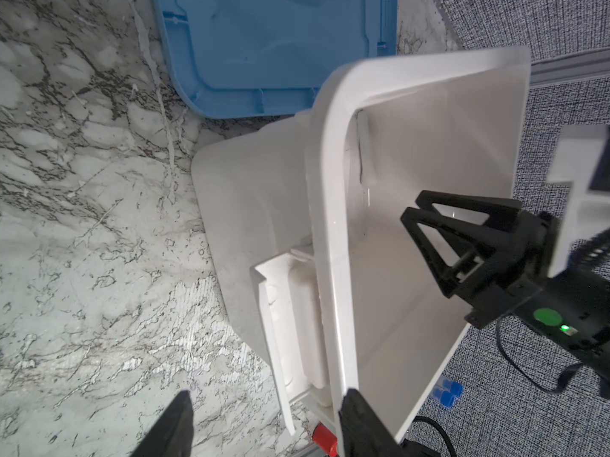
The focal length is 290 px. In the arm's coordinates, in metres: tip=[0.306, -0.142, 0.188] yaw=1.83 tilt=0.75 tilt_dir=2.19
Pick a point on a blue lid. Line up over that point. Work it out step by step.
Blue lid: pixel (258, 41)
Going straight down, the gripper lands at: (113, 273)
Error right in the image: about 0.141 m
Error up in the image: about 0.185 m
Image right, in the arm's axes = (cos(yaw), sin(yaw)) = (cos(1.83), sin(1.83)) = (-0.256, 0.967)
Image up, in the arm's axes = (-sin(yaw), cos(yaw)) = (-0.967, -0.256)
Move = error right * image right + error up * image up = 0.141 * (-0.256, 0.967) + 0.185 * (-0.967, -0.256) = (-0.215, 0.089) m
New position = tip + move = (0.306, -0.142) + (-0.215, 0.089) = (0.091, -0.053) m
Length of the move = sqrt((-0.215)^2 + 0.089^2) = 0.233 m
Lined up to begin with (within 0.02 m)? 0.233 >= 0.02, so no
